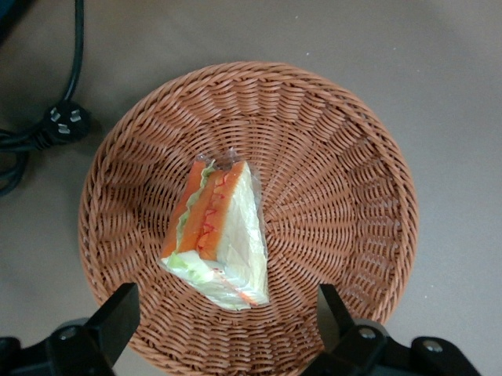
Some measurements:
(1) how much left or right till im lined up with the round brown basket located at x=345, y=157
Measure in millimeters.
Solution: Looks like 102 mm right.
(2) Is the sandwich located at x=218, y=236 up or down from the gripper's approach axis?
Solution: It's up.
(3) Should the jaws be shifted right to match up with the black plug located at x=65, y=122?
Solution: no
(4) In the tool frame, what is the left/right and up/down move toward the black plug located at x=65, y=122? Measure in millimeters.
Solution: You'd move 154 mm left and 95 mm up.
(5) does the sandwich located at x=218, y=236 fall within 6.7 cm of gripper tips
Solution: yes
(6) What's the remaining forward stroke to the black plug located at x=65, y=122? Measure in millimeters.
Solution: The black plug located at x=65, y=122: 123 mm.
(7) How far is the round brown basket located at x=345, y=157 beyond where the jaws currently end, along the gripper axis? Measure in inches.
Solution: 5.6 in or so.
